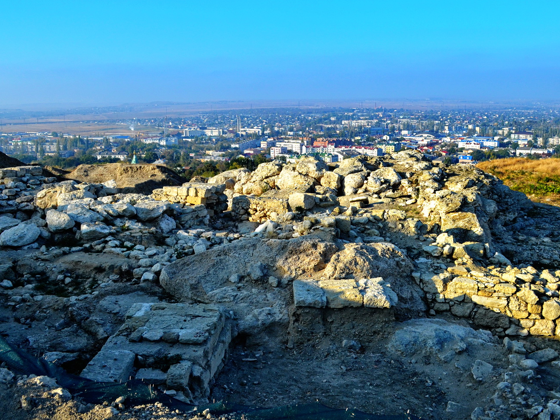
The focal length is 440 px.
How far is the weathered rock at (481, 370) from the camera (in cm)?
523.4
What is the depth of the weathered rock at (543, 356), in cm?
562.1
